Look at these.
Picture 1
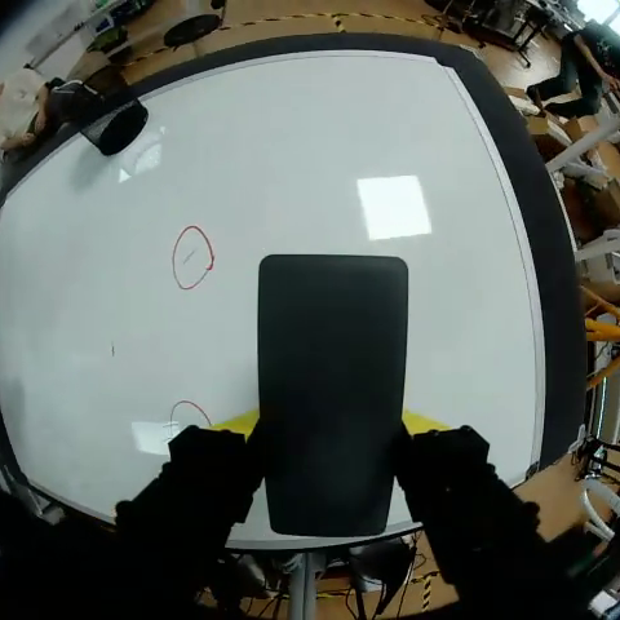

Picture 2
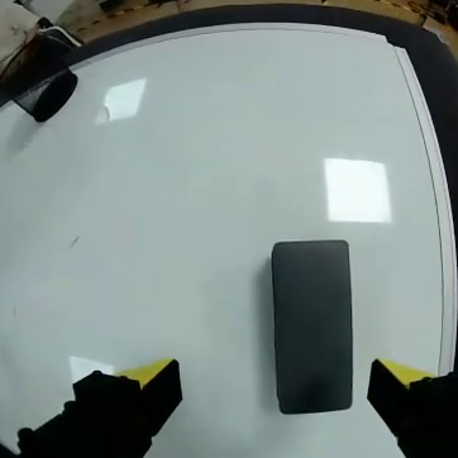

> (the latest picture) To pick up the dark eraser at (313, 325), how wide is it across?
Roughly 4.7 cm.
